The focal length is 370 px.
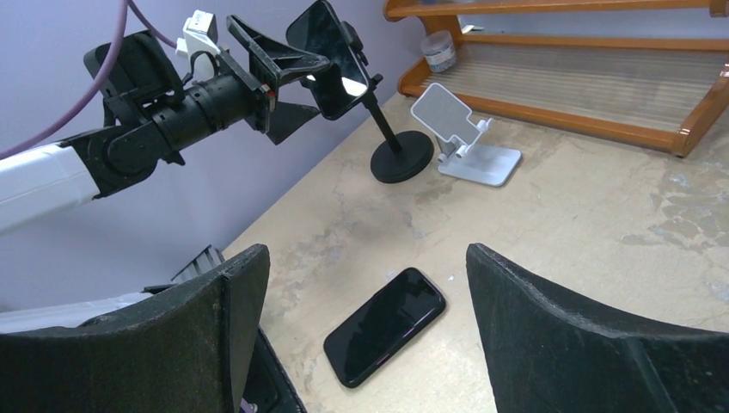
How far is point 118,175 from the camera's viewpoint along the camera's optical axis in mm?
355

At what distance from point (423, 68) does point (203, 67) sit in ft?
1.47

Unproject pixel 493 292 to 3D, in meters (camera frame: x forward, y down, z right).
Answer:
(0.118, 0.025, 0.039)

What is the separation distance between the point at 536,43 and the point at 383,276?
1.609 feet

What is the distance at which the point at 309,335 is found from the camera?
1.612 feet

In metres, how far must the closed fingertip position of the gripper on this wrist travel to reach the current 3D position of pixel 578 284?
0.31

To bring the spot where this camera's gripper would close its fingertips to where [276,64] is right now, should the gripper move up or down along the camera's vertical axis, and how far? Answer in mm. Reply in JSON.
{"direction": "up", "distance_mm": 181}

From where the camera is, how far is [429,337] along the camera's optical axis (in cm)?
41.2

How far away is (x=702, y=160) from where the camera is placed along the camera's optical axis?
395 millimetres

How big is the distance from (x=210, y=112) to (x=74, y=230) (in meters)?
0.38

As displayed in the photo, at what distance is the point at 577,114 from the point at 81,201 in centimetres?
59.8

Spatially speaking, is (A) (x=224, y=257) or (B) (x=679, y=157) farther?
(A) (x=224, y=257)

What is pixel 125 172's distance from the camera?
14.06 inches

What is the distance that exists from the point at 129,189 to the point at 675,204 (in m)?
0.75

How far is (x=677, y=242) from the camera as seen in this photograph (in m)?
0.36

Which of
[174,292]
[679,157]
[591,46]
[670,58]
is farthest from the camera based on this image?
[591,46]

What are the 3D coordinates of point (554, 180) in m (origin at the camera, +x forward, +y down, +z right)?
(0.467, -0.041, 0.230)

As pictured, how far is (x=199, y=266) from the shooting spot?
2.322 feet

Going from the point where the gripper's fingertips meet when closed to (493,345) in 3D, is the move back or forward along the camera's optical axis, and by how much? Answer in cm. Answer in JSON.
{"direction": "back", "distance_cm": 3.2}

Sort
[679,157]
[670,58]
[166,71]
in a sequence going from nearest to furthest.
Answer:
[166,71] < [679,157] < [670,58]

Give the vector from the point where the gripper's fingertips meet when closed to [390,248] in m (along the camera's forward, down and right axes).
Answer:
(0.372, 0.034, 0.028)

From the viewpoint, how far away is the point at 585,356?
6.8 cm

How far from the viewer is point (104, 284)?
2.150 feet

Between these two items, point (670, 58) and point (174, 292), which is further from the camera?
point (670, 58)

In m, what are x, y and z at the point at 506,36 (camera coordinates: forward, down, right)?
(0.693, -0.329, 0.253)

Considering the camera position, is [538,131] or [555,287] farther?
[538,131]

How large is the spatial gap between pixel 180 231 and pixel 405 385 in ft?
1.68
